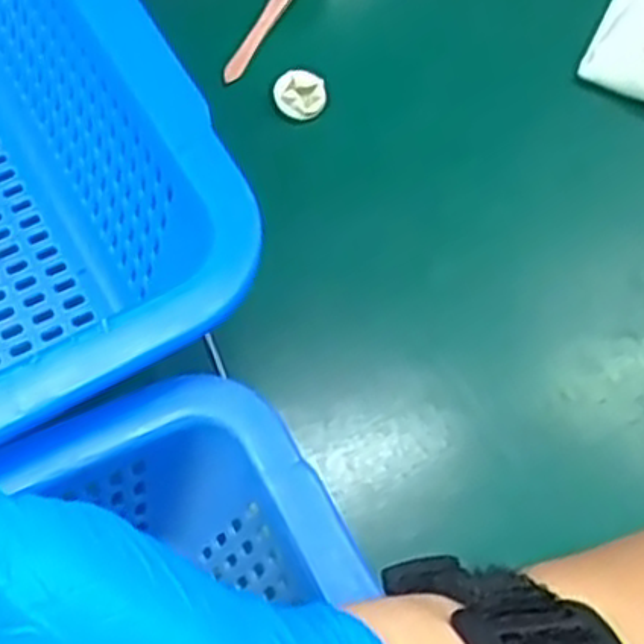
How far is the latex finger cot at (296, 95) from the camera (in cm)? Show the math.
Endpoints: (272, 95), (327, 95)
True size ≈ 2.2 cm
Apparent size = 327 - 272 = 55 px
Focal length ≈ 1070 px
Depth = focal length * true size / apparent size = 1070 * 2.2 / 55 = 42.8 cm
